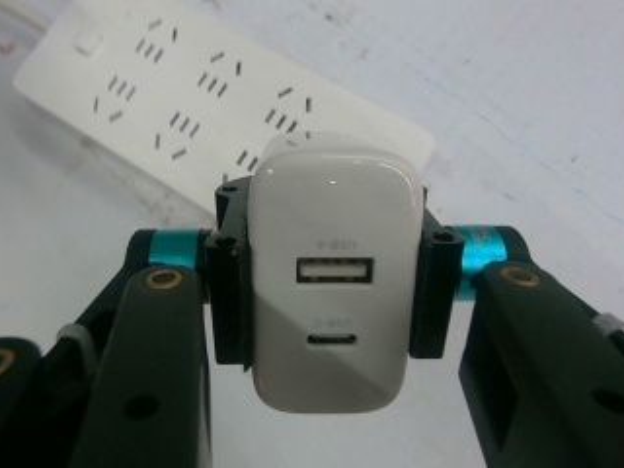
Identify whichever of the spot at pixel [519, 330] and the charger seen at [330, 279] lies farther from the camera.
The charger seen at [330, 279]

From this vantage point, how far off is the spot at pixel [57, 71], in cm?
Roughly 21.9 centimeters

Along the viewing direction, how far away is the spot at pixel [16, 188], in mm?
Roughly 239 millimeters

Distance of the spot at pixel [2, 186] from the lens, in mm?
Roughly 239 millimeters

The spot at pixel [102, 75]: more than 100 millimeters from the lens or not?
Yes

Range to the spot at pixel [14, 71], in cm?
Roughly 25.5 centimeters

